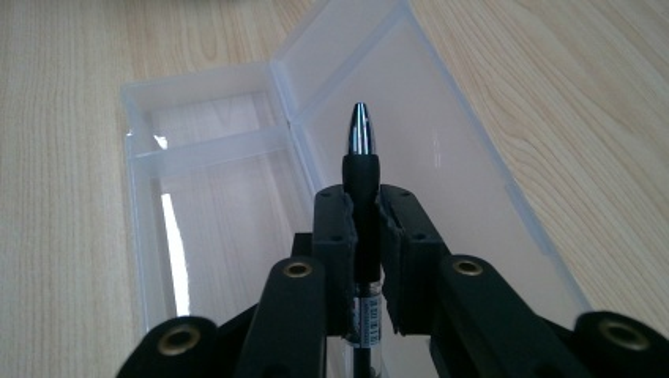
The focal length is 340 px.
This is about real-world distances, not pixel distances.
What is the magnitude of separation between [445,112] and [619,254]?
4.47 inches

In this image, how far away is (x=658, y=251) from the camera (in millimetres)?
174

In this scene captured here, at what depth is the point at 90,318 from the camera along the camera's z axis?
135 mm

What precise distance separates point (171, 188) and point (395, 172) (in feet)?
0.362

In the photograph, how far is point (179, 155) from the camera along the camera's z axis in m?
0.170

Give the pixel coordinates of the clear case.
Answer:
[237,196]

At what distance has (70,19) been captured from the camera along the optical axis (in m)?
0.201

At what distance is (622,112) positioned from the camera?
21.4cm

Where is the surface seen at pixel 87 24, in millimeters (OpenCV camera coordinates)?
(-145, -97, 201)

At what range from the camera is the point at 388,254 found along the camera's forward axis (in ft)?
0.279

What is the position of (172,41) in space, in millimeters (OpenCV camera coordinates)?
(-95, -87, 202)

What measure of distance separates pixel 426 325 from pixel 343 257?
25 mm

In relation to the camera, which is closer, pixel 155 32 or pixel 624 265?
pixel 624 265

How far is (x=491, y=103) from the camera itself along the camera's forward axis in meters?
0.206

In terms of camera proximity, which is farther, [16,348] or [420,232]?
[16,348]

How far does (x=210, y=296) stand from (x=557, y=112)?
22.0 centimetres

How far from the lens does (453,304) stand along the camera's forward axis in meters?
0.063

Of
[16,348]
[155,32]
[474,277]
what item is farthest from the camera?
[155,32]
